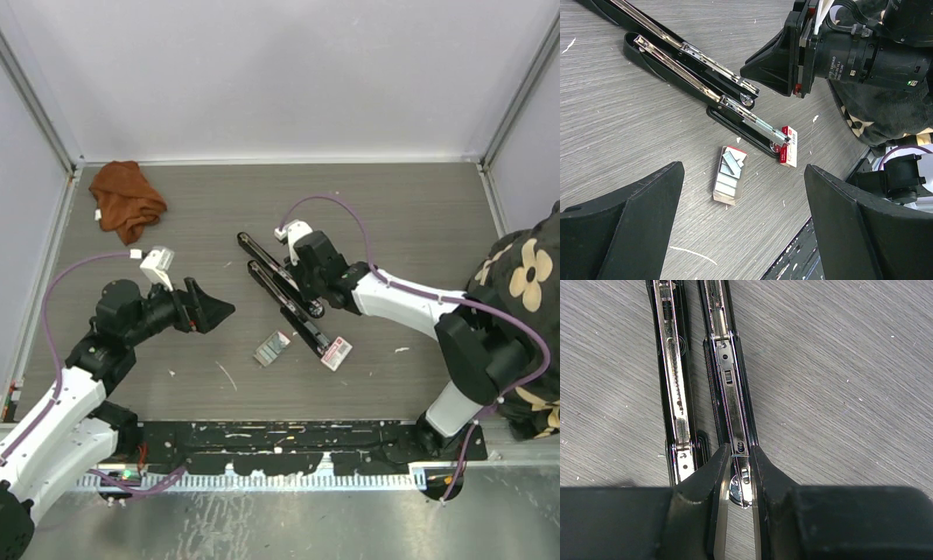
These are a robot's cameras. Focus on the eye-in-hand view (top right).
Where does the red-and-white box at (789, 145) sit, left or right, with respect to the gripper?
right
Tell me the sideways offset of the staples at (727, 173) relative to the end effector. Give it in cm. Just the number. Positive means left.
+2.5
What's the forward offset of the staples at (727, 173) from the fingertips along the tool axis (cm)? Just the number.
9.1
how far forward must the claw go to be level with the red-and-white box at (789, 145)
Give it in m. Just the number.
0.166
